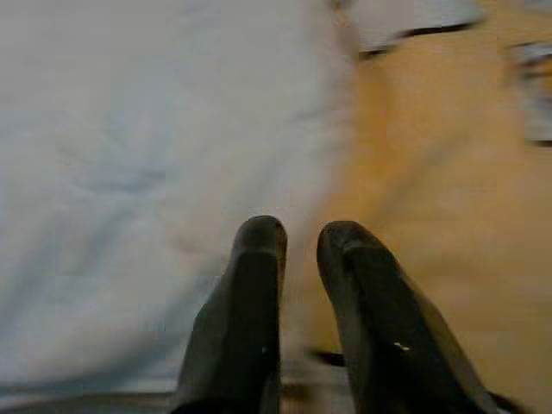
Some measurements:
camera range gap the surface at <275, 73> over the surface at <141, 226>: 8.2 cm
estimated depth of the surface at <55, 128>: 21.0 cm
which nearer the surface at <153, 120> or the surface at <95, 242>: the surface at <95, 242>
